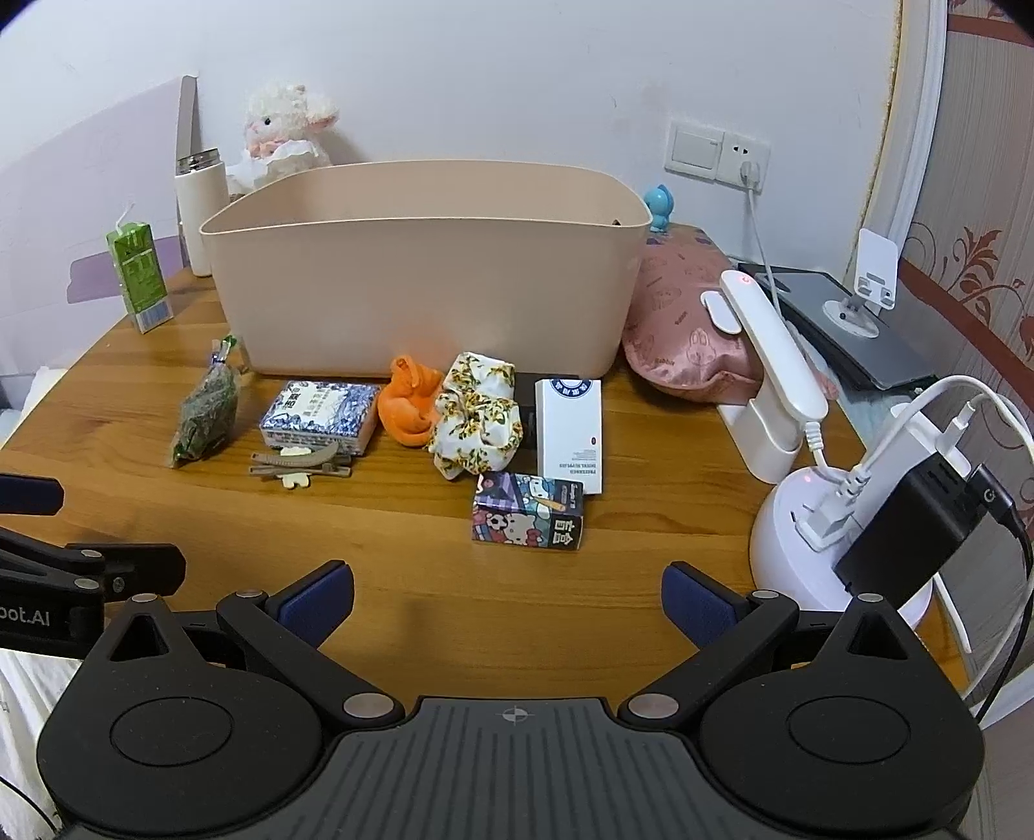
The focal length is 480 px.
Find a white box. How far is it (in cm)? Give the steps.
Location: (569, 433)
Edge pixels: (536, 438), (602, 436)
Apparent size = √((602 − 536)² + (438 − 436)²) = 66 px
Physical size ≈ 3.4 cm
Distance = focal length × physical size ÷ apparent size = 480 × 3.4 ÷ 66 = 24.7 cm
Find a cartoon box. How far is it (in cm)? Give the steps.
Location: (527, 511)
Edge pixels: (472, 504), (582, 516)
Apparent size = √((582 − 472)² + (516 − 504)²) = 111 px
Physical size ≈ 5.0 cm
Distance = focal length × physical size ÷ apparent size = 480 × 5.0 ÷ 111 = 21.6 cm
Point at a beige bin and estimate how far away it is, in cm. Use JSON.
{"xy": [421, 291], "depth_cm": 26.2}
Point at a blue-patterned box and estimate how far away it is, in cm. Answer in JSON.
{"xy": [320, 414], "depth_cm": 25.8}
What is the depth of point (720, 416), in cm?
31.8
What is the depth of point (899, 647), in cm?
6.2
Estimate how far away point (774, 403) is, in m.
0.255
